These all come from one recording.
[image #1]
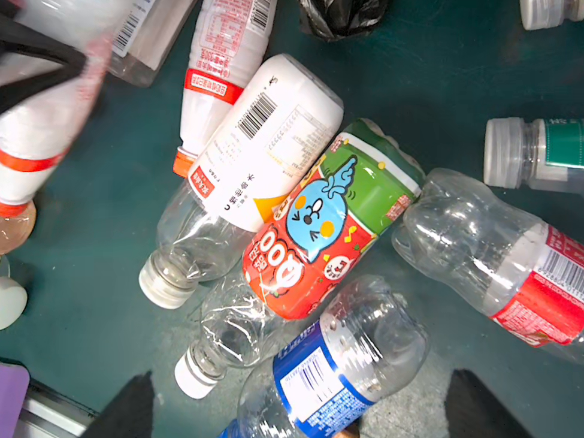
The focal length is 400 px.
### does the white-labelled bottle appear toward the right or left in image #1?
right

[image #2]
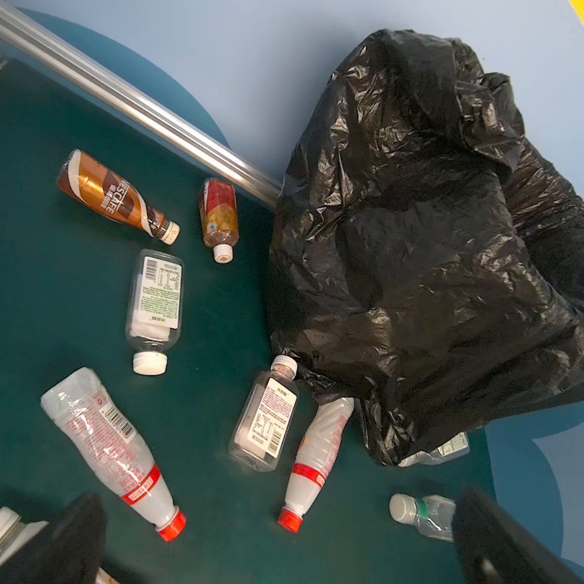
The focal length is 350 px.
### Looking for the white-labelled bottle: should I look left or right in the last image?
left

